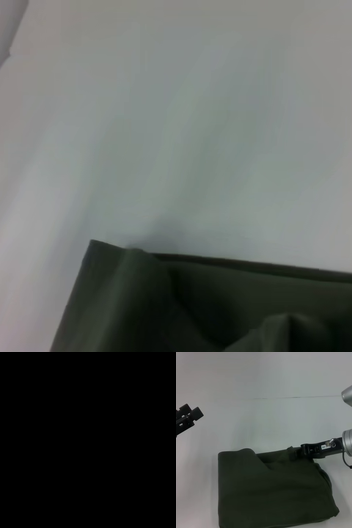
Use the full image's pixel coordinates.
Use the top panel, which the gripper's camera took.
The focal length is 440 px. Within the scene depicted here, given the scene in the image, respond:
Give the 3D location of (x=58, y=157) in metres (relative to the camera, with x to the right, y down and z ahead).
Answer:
(-0.131, -0.021, 0.492)

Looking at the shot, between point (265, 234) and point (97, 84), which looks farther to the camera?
point (97, 84)

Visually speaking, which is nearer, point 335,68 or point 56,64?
point 335,68

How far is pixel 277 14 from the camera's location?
0.346m

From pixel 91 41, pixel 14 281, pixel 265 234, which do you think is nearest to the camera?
pixel 265 234

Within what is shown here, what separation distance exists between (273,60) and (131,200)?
0.158 m

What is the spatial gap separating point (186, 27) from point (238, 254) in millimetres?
234

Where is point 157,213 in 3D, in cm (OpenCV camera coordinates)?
(-1.5, 3.0, 34.9)

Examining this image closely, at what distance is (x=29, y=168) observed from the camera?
53.1 cm

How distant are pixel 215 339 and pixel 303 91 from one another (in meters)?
0.168

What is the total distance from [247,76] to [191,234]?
12.7 cm

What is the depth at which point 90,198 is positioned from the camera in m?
0.420

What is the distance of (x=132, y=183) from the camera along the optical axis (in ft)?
1.261

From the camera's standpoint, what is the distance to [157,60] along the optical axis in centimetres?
43.2

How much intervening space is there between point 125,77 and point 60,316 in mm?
242

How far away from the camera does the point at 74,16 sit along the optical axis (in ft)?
2.013

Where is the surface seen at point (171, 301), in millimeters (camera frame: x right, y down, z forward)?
(-3, 81, 289)

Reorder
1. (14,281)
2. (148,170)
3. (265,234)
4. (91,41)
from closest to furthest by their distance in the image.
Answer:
(265,234) < (148,170) < (14,281) < (91,41)

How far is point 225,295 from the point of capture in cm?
26.8

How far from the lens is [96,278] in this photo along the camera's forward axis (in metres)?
0.350

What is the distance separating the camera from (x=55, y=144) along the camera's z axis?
20.05 inches

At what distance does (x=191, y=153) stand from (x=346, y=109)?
12.0 cm

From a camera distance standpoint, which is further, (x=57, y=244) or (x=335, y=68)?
(x=57, y=244)
